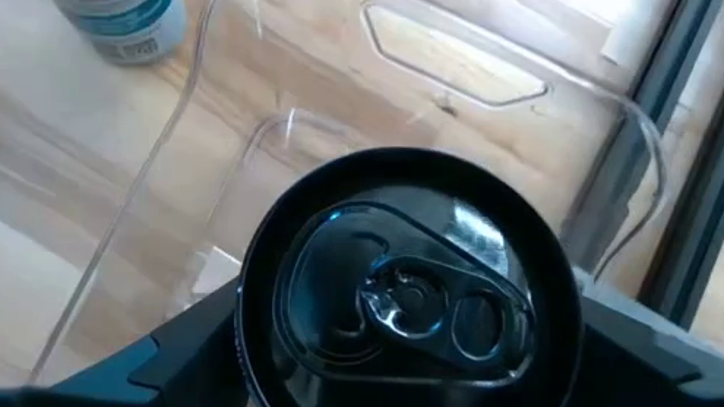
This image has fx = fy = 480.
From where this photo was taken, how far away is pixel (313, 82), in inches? 10.5 in
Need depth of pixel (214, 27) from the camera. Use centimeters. 26.5 cm
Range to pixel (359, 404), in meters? 0.072 m
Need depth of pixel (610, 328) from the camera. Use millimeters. 77 mm
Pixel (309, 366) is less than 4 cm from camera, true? no
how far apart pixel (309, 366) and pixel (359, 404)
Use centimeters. 1.0 cm
